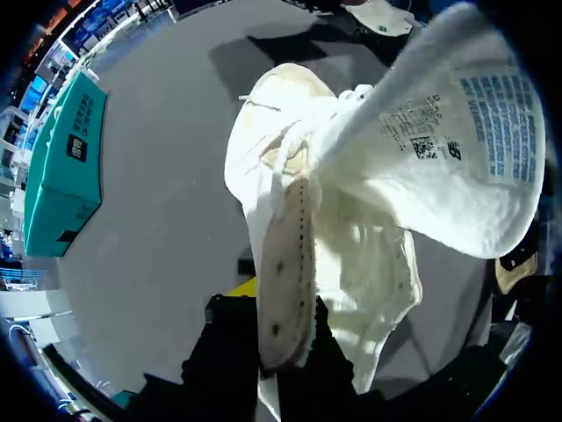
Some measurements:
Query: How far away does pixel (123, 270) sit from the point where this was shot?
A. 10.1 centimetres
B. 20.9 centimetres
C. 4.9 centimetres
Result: B
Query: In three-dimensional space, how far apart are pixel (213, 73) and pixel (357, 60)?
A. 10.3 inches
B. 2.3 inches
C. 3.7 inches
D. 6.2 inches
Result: A
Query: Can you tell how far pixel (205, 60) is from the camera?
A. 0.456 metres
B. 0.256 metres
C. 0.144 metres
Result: B
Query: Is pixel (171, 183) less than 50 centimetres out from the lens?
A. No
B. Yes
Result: B
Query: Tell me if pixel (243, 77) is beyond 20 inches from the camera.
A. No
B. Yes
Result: A
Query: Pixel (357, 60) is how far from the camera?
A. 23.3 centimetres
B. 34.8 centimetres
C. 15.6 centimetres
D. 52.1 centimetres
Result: A
